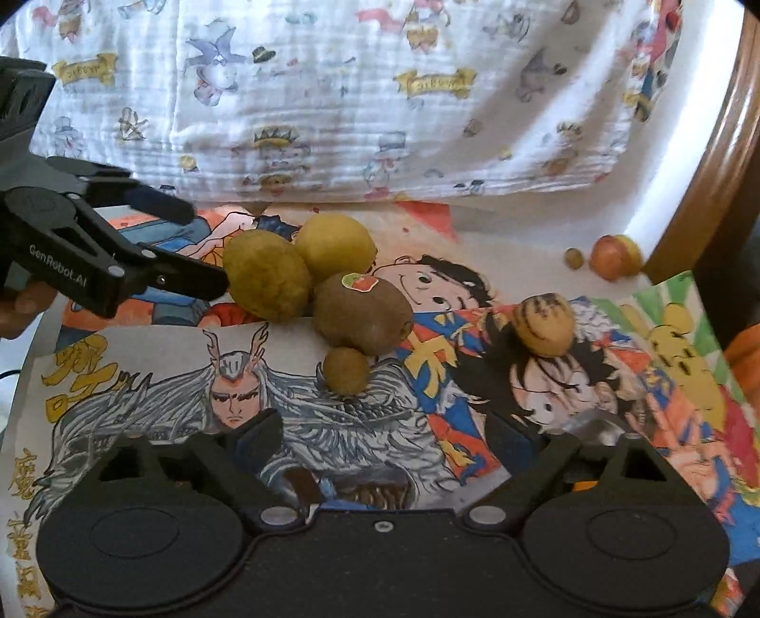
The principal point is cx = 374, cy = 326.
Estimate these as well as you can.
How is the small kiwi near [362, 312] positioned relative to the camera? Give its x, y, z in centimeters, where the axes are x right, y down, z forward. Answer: (-1.2, -0.9, 20.3)
